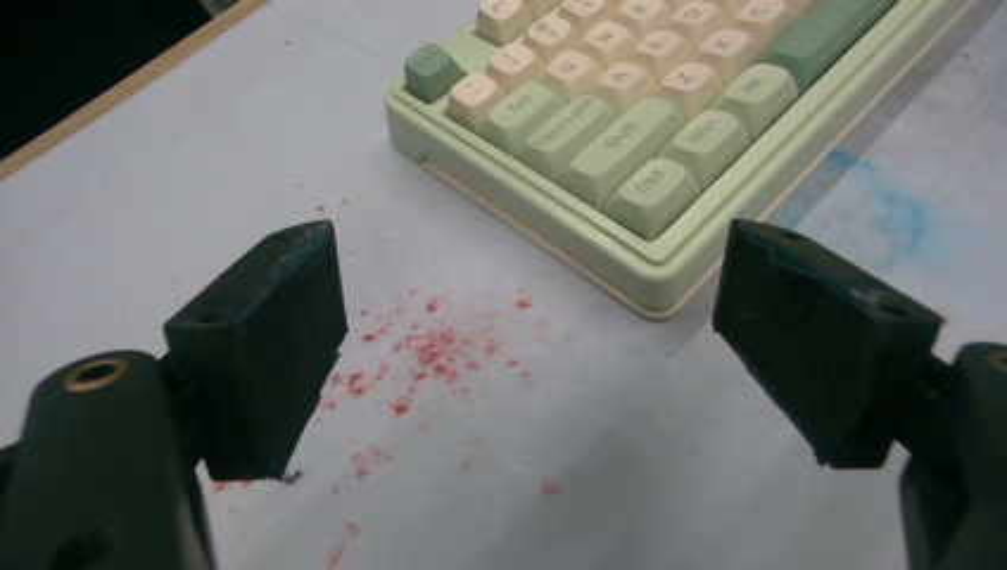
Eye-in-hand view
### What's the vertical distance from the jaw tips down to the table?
about 5.3 centimeters

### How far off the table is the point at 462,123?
about 2.7 centimeters

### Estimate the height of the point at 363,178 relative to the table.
about 0.0 centimeters

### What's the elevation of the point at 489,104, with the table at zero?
about 3.2 centimeters

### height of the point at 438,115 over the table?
about 2.8 centimeters

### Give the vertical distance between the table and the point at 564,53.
about 3.2 centimeters

